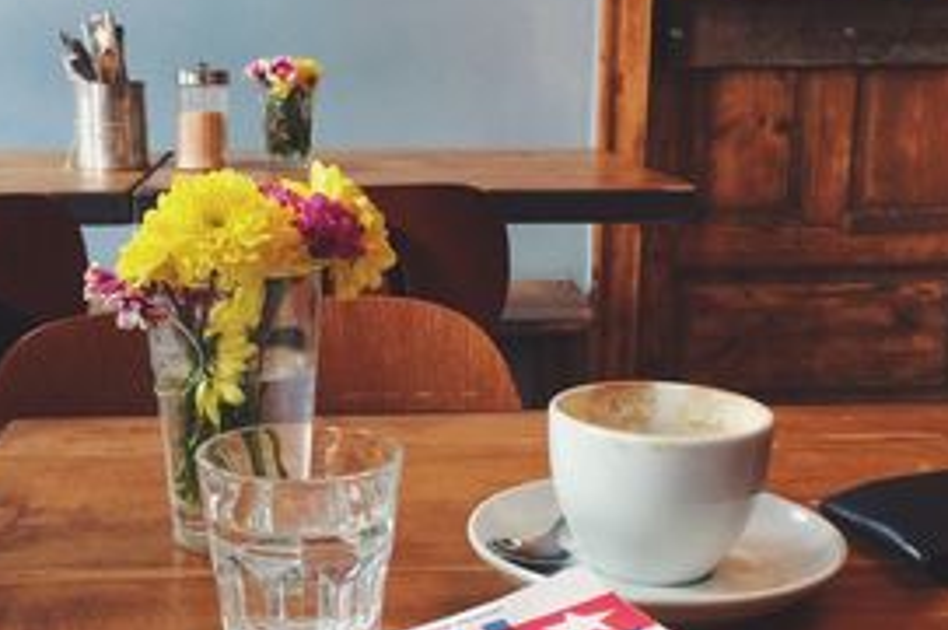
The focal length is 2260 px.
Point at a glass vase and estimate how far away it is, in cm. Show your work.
Position in the image: (260, 390)
Opposite edges: (173, 530), (316, 274)
Size in pixels = √((316 − 173)² + (530 − 274)²) = 293 px
Real size ≈ 13.1 cm
Distance from the camera = focal length × real size ÷ size in pixels = 2260 × 13.1 ÷ 293 = 101.0 cm
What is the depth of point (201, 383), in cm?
100.0
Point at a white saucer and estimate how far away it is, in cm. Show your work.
Position in the image: (711, 600)
Opposite edges: (470, 533), (834, 572)
Size in pixels = √((834 − 470)² + (572 − 533)²) = 366 px
Real size ≈ 15.4 cm
Distance from the camera = focal length × real size ÷ size in pixels = 2260 × 15.4 ÷ 366 = 95.1 cm
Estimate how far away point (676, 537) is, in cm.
90.3
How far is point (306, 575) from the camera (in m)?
0.889
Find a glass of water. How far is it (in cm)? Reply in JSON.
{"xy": [299, 533], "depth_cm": 88.3}
